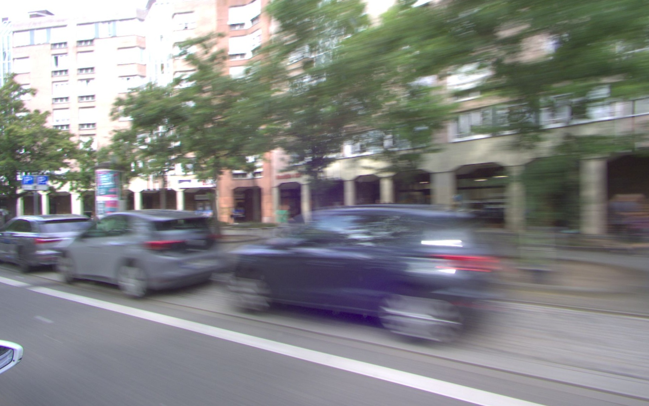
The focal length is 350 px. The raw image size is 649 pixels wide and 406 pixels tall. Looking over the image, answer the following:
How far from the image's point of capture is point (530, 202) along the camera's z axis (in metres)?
6.87

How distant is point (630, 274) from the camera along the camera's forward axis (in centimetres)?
681

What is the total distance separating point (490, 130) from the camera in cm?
1229

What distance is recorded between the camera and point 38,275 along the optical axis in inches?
351

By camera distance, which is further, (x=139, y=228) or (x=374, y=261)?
(x=139, y=228)

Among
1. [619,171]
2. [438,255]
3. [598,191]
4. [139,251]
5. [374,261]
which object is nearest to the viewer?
[438,255]

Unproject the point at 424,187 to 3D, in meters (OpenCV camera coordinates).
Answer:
(7.84, -1.18, 27.19)

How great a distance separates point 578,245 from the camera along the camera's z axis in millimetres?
10715

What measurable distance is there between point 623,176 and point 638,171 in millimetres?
564

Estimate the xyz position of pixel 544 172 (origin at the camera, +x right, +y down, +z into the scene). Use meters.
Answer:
(4.56, -0.61, 7.13)

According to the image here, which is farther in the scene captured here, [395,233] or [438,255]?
[395,233]

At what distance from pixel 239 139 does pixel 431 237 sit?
40.5ft

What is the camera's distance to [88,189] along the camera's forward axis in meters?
29.9

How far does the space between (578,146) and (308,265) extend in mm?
11928

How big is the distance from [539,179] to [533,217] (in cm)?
77

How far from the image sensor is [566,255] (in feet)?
32.1

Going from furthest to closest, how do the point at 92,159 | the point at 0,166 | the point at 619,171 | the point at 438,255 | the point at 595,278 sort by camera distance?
the point at 92,159, the point at 0,166, the point at 619,171, the point at 595,278, the point at 438,255

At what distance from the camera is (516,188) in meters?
7.24

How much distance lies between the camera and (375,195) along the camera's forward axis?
26649 mm

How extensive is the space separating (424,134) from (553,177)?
25.6 ft

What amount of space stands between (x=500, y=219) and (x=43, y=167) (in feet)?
87.9

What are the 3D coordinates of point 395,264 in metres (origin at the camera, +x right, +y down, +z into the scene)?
(0.79, 0.65, 3.83)

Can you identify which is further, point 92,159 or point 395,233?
point 92,159
